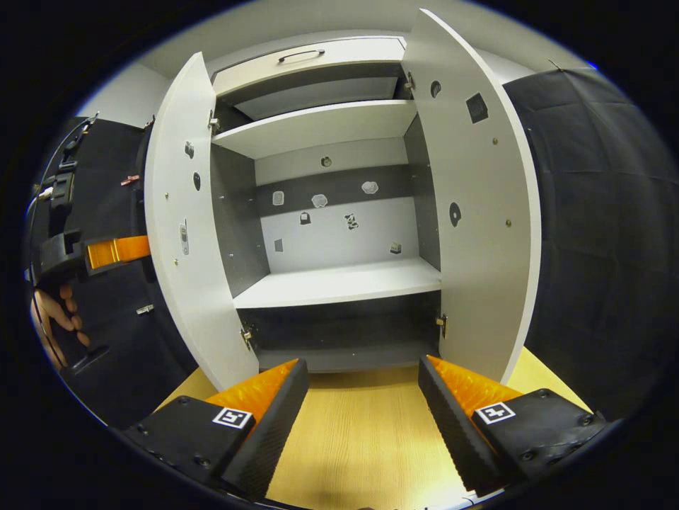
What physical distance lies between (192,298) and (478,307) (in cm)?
47.7

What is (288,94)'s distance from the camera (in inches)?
20.48

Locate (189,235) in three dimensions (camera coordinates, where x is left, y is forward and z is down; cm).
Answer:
(29.3, 37.0, -4.4)

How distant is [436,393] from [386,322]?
2.006ft

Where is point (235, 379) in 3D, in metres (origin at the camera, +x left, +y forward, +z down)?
(0.243, 0.400, 0.313)

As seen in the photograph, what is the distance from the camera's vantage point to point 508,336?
19.0 centimetres

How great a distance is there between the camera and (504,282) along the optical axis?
20.1 cm

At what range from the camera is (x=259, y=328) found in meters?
0.621

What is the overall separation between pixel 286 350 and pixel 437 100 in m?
0.752

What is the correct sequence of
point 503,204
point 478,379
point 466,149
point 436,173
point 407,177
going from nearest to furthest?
point 478,379
point 503,204
point 466,149
point 436,173
point 407,177

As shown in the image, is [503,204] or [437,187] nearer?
[503,204]

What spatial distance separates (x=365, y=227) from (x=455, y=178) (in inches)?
16.81

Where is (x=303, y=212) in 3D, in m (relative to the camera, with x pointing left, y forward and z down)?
(0.117, 0.714, -0.157)

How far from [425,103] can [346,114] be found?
0.700ft

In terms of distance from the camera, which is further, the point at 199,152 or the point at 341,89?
the point at 341,89

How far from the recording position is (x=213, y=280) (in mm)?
431

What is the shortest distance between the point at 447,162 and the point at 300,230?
0.522m

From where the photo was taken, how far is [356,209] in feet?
2.293

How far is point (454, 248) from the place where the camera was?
1.143ft

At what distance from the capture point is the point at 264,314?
2.235ft

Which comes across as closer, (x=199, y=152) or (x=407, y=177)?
(x=199, y=152)

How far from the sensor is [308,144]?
0.639 meters

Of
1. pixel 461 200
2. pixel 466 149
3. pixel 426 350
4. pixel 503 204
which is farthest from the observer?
pixel 426 350
